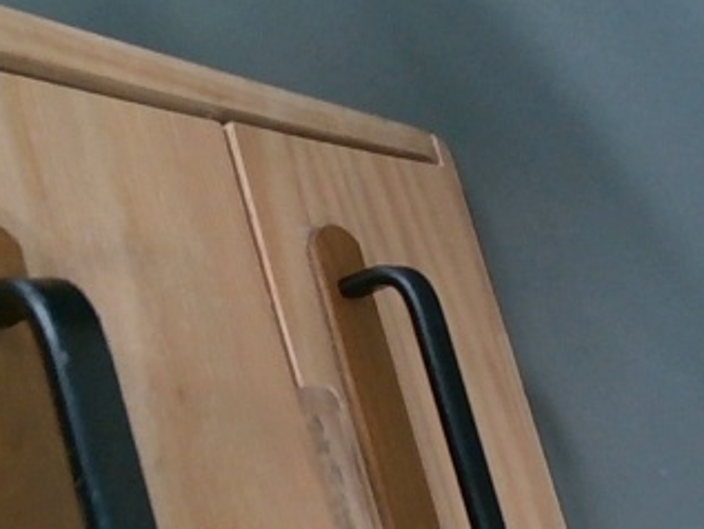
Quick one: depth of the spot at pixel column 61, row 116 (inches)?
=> The spot at pixel column 61, row 116 sits about 9.2 in away.
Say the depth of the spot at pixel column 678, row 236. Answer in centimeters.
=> Estimated at 37.0 cm.
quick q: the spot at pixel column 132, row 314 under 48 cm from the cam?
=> Yes.
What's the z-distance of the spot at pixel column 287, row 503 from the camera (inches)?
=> The camera is 9.8 in from the spot at pixel column 287, row 503.
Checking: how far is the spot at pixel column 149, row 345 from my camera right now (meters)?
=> 0.230 m, roughly.
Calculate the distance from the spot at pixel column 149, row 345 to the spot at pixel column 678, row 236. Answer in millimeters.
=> It comes to 243 mm.
